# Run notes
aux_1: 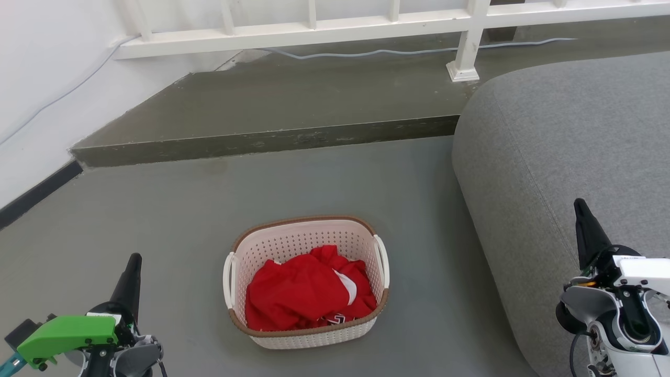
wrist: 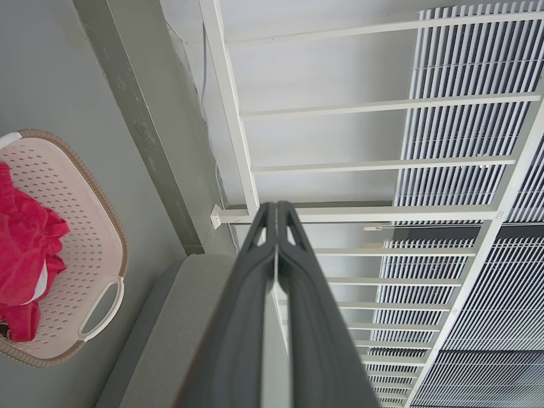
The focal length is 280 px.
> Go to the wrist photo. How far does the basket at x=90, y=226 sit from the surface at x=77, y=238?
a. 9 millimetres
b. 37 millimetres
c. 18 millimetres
b. 37 millimetres
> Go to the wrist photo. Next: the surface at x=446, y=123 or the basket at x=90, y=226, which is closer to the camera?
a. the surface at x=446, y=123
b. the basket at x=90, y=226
b. the basket at x=90, y=226
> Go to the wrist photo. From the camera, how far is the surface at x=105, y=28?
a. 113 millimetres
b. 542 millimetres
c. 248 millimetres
b. 542 millimetres
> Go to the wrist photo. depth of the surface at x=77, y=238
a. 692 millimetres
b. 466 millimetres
b. 466 millimetres
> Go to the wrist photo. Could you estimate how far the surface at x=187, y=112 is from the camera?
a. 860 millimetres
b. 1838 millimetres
a. 860 millimetres
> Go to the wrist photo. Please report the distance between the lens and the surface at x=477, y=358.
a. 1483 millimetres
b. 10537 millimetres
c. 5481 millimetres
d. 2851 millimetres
a. 1483 millimetres
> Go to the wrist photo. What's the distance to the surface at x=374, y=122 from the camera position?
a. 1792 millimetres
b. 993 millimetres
b. 993 millimetres
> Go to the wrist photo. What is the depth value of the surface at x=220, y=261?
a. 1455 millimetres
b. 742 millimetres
b. 742 millimetres
